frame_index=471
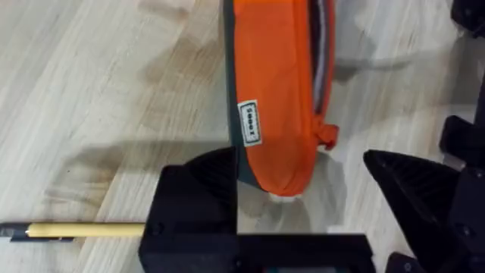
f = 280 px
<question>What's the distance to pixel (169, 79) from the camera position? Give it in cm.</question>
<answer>That's 26.5 cm.</answer>
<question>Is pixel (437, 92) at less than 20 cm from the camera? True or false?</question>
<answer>false</answer>
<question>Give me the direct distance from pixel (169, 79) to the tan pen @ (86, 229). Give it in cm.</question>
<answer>Close to 14.9 cm.</answer>
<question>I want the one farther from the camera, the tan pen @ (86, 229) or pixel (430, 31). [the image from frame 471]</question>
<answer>I think pixel (430, 31).</answer>
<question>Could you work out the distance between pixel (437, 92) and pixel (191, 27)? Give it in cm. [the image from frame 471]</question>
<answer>About 30.0 cm, straight-line.</answer>
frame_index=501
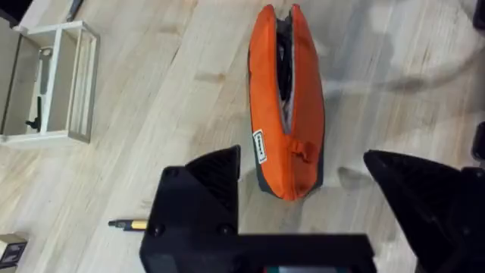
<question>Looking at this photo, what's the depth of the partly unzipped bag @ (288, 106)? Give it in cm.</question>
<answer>Around 28.0 cm.</answer>
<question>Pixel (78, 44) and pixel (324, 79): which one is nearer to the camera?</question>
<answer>Pixel (324, 79), it seems.</answer>
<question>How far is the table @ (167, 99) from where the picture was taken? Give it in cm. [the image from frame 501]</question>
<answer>I'd say 40.6 cm.</answer>
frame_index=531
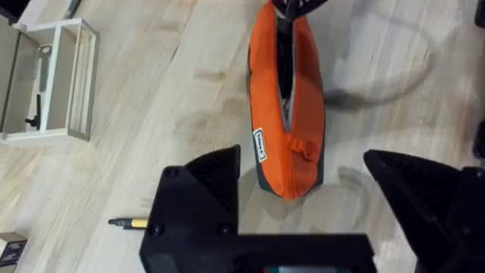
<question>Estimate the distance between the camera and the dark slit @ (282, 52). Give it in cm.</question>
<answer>The depth is 30.3 cm.</answer>
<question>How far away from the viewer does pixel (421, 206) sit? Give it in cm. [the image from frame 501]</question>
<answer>Roughly 15.4 cm.</answer>
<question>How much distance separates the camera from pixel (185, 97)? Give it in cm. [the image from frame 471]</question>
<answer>It's roughly 26.7 cm from the lens.</answer>
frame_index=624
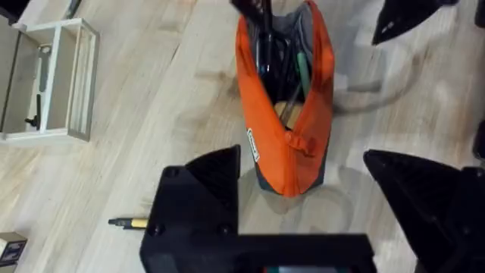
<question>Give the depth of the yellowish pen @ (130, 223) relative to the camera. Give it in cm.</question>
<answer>Around 35.8 cm.</answer>
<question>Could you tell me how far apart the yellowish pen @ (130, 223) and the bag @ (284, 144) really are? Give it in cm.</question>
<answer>Best guess: 23.2 cm.</answer>
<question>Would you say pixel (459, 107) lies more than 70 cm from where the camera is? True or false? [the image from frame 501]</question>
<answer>false</answer>
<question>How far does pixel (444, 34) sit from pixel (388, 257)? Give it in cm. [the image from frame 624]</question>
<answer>Close to 29.2 cm.</answer>
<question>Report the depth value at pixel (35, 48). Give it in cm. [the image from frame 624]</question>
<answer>44.8 cm or so.</answer>
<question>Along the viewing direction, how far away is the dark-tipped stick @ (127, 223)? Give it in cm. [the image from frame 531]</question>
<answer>Estimated at 35.8 cm.</answer>
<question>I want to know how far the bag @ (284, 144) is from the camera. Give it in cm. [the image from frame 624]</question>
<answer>Somewhere near 26.3 cm.</answer>
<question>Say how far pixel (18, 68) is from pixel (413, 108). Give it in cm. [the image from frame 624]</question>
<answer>About 56.1 cm.</answer>
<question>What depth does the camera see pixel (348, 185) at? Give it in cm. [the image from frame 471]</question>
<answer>The depth is 29.4 cm.</answer>
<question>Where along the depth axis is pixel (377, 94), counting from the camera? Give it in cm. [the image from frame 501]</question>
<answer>35.7 cm, roughly.</answer>
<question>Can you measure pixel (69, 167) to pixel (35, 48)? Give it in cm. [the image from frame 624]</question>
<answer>It comes to 21.1 cm.</answer>
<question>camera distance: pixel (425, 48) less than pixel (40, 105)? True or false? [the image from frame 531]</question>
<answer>true</answer>
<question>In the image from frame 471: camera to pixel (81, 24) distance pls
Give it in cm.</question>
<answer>About 25.3 cm from the camera.</answer>
